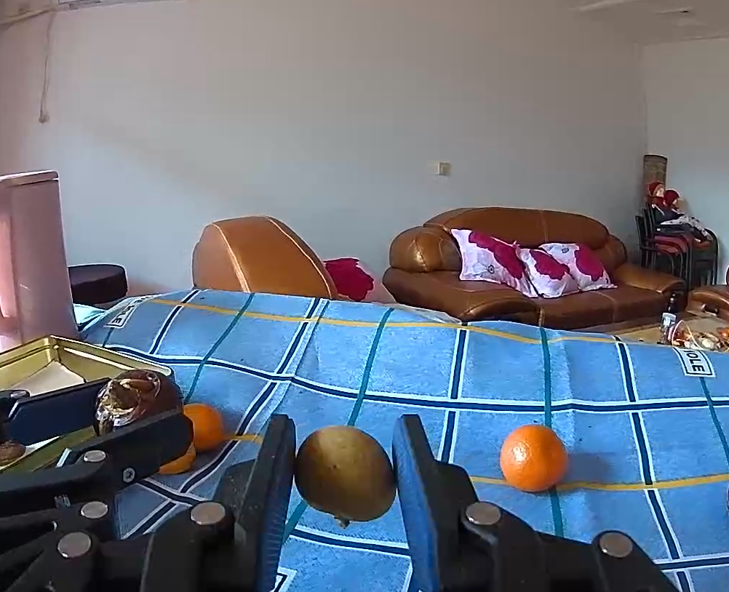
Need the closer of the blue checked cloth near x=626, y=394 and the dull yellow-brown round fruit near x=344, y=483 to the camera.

The dull yellow-brown round fruit

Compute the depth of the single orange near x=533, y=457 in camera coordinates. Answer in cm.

25.4cm

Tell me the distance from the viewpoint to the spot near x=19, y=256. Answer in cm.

38.3cm

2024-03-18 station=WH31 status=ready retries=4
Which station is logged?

The logged station is WH31.

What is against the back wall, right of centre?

A brown leather sofa

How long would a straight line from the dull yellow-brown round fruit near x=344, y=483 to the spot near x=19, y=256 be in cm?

47.4cm

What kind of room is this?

It looks like a living room with pale walls.

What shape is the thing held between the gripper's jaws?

It is roundish, like a slightly squashed ball.

